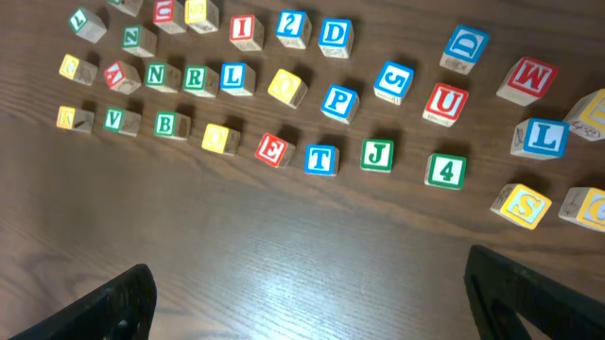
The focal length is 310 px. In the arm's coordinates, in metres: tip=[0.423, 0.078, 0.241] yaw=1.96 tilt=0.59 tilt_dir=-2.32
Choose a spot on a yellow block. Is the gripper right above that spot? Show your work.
Yellow block: pixel (285, 85)
Spot straight below the gripper: (362, 224)
Error right in the image ~ -0.079 m
Error up in the image ~ 0.149 m
Image right, in the arm's axes = (cos(yaw), sin(yaw)) = (cos(1.96), sin(1.96)) = (-0.379, 0.925)
Image up, in the arm's axes = (-sin(yaw), cos(yaw)) = (-0.925, -0.379)
Move = error right * image right + error up * image up = -0.079 * (-0.379, 0.925) + 0.149 * (-0.925, -0.379) = (-0.108, -0.130) m
Goal = tip + move = (0.423, 0.078) + (-0.108, -0.130) = (0.315, -0.052) m
Distance to move = sqrt((-0.108)**2 + (-0.130)**2) = 0.169 m
Lined up (within 0.02 m)? 0.169 >= 0.02, so no
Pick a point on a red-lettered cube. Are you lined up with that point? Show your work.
Red-lettered cube: pixel (448, 98)
Spot straight below the gripper: (362, 224)
Error right in the image ~ 0.083 m
Error up in the image ~ 0.121 m
Image right, in the arm's axes = (cos(yaw), sin(yaw)) = (cos(1.96), sin(1.96)) = (-0.379, 0.925)
Image up, in the arm's axes = (-sin(yaw), cos(yaw)) = (-0.925, -0.379)
Move = error right * image right + error up * image up = 0.083 * (-0.379, 0.925) + 0.121 * (-0.925, -0.379) = (-0.143, 0.031) m
Goal = tip + move = (0.423, 0.078) + (-0.143, 0.031) = (0.280, 0.109) m
Distance to move = sqrt((-0.143)**2 + 0.031**2) = 0.146 m
Lined up (within 0.02 m)? 0.146 >= 0.02, so no
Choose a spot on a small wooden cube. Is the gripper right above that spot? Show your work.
Small wooden cube: pixel (522, 204)
Spot straight below the gripper: (362, 224)
Error right in the image ~ 0.139 m
Error up in the image ~ 0.023 m
Image right, in the arm's axes = (cos(yaw), sin(yaw)) = (cos(1.96), sin(1.96)) = (-0.379, 0.925)
Image up, in the arm's axes = (-sin(yaw), cos(yaw)) = (-0.925, -0.379)
Move = error right * image right + error up * image up = 0.139 * (-0.379, 0.925) + 0.023 * (-0.925, -0.379) = (-0.074, 0.120) m
Goal = tip + move = (0.423, 0.078) + (-0.074, 0.120) = (0.349, 0.198) m
Distance to move = sqrt((-0.074)**2 + 0.120**2) = 0.141 m
Lined up (within 0.02 m)? 0.141 >= 0.02, so no
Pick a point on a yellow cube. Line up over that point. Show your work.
Yellow cube: pixel (221, 137)
Spot straight below the gripper: (362, 224)
Error right in the image ~ -0.156 m
Error up in the image ~ 0.096 m
Image right, in the arm's axes = (cos(yaw), sin(yaw)) = (cos(1.96), sin(1.96)) = (-0.379, 0.925)
Image up, in the arm's axes = (-sin(yaw), cos(yaw)) = (-0.925, -0.379)
Move = error right * image right + error up * image up = -0.156 * (-0.379, 0.925) + 0.096 * (-0.925, -0.379) = (-0.030, -0.181) m
Goal = tip + move = (0.423, 0.078) + (-0.030, -0.181) = (0.393, -0.103) m
Distance to move = sqrt((-0.030)**2 + (-0.181)**2) = 0.183 m
Lined up before moving (within 0.02 m)? 0.183 >= 0.02, so no
